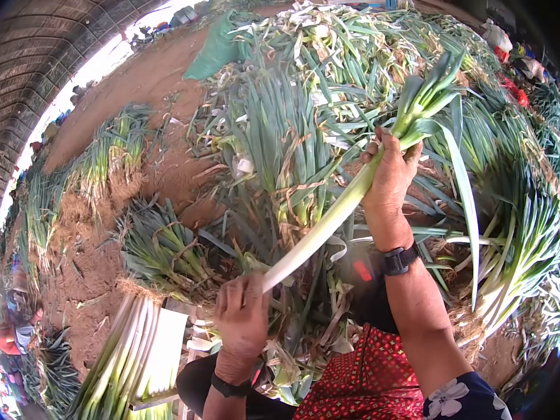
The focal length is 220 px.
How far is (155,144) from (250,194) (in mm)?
1147

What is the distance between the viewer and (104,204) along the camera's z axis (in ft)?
3.982

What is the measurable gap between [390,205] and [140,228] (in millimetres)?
1073

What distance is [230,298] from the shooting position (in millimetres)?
264

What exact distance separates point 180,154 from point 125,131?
0.717m

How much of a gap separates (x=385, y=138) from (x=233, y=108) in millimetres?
1090

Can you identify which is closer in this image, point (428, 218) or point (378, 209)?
point (378, 209)

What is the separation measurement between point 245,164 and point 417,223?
82.7 centimetres

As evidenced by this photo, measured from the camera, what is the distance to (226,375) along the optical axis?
0.248 m

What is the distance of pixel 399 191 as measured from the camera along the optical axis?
9.71 inches

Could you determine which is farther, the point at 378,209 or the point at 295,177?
the point at 295,177

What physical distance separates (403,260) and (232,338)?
0.252 metres

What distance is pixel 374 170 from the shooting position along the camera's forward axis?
28.0cm

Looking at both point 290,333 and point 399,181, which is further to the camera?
point 290,333

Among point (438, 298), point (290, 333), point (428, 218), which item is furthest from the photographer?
point (428, 218)

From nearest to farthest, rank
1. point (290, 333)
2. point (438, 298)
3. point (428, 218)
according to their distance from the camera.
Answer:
1. point (438, 298)
2. point (290, 333)
3. point (428, 218)

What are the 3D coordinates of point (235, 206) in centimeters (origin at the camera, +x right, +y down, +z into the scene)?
(-21.3, -1.5, 101.0)

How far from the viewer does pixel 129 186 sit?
123.3 cm

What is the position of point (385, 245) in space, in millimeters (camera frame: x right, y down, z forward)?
(142, 47, 261)

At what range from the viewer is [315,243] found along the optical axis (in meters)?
0.284

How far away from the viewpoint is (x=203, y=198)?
3.593 feet

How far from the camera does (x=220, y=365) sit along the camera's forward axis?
10.24 inches

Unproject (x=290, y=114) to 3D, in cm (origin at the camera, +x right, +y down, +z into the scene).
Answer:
(5.9, -49.5, 103.4)
